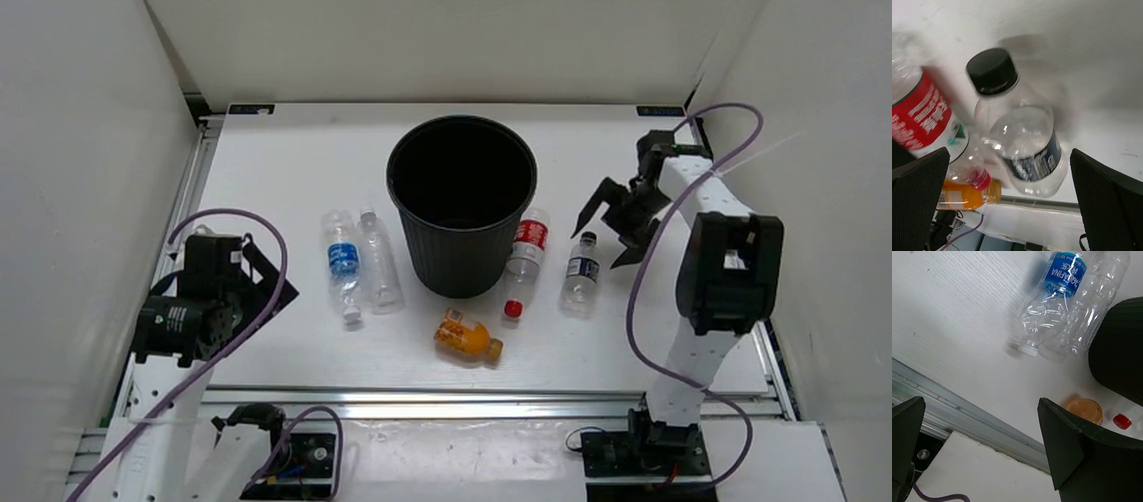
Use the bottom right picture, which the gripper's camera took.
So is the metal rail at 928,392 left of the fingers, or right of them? left
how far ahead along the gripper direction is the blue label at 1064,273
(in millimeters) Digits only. 201
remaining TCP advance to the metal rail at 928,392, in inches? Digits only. 4.3
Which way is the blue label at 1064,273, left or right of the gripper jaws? right
